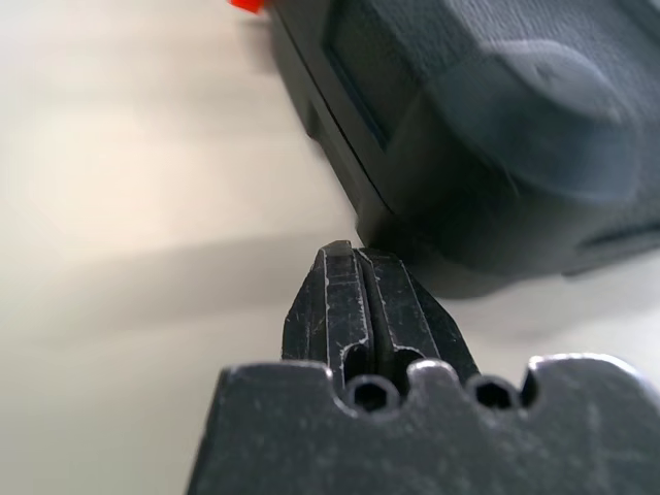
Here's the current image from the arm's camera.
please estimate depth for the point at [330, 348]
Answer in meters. I'd estimate 0.061 meters.
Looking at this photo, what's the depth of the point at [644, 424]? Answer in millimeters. About 46 millimeters from the camera.
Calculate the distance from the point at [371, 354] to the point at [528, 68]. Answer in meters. Looks like 0.055 meters.
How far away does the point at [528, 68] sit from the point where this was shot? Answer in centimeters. 7.0 centimeters or so.
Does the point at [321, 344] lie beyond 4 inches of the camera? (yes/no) No
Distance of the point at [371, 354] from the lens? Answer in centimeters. Close to 6.3 centimeters.
